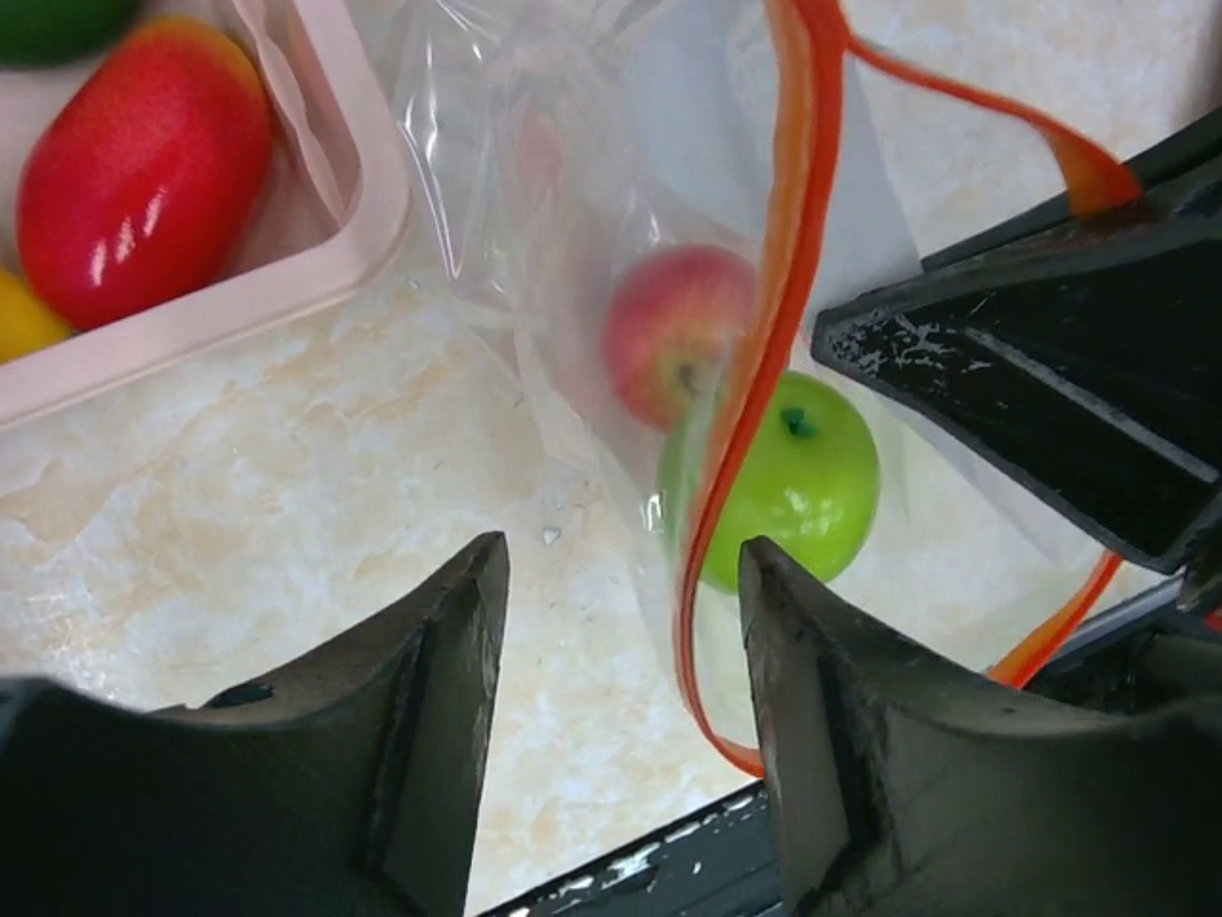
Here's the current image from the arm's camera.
1. Could you tell me how long the red fruit near (138, 165) is in the real world?
a) 18.6 cm
b) 10.7 cm
b) 10.7 cm
2. If you stretched a string from the light green apple near (799, 478) straight to the red fruit near (138, 165), how long would it be?
a) 23.7 cm
b) 12.3 cm
a) 23.7 cm
3. Say the depth of the red fruit near (138, 165).
a) 5.1 cm
b) 11.1 cm
c) 23.8 cm
d) 2.4 cm
c) 23.8 cm
